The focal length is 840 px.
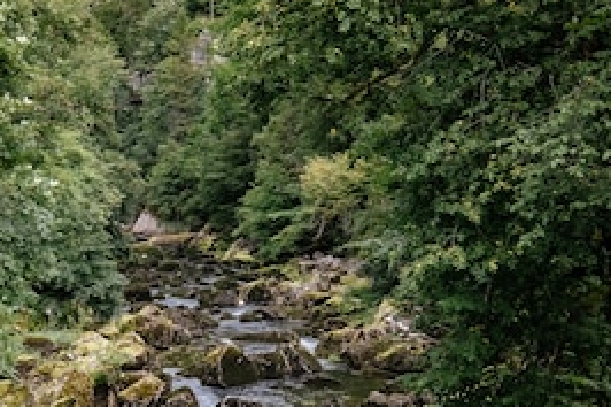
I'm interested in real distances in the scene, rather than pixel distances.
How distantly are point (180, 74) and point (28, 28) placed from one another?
45.7m

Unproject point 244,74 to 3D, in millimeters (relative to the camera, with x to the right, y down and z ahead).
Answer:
(-683, -1375, 9265)

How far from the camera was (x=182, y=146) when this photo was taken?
201ft

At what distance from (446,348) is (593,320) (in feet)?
4.89

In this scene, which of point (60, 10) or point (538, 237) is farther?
point (60, 10)

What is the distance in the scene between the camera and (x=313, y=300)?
117ft

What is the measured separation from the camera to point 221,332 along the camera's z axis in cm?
3113

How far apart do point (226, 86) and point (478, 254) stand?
11.2 ft

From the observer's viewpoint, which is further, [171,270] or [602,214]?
[171,270]

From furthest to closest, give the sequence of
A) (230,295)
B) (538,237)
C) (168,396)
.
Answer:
1. (230,295)
2. (168,396)
3. (538,237)

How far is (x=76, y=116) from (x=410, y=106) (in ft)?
52.8

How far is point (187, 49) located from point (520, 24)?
56355mm

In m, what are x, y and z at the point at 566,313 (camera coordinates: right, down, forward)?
(2.59, 1.14, 8.96)

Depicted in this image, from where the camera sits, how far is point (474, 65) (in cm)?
881

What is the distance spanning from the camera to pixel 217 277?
44912 millimetres

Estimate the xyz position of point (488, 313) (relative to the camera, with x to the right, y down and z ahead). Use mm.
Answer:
(1803, 1130, 8781)

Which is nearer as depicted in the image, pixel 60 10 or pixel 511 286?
pixel 511 286

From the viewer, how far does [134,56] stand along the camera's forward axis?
7217cm

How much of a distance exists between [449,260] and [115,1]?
76388mm

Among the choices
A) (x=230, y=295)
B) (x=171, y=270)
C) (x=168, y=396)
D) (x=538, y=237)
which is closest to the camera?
(x=538, y=237)

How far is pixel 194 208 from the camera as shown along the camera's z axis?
60286 millimetres

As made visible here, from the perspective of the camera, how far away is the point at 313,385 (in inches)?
940

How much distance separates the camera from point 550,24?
350 inches
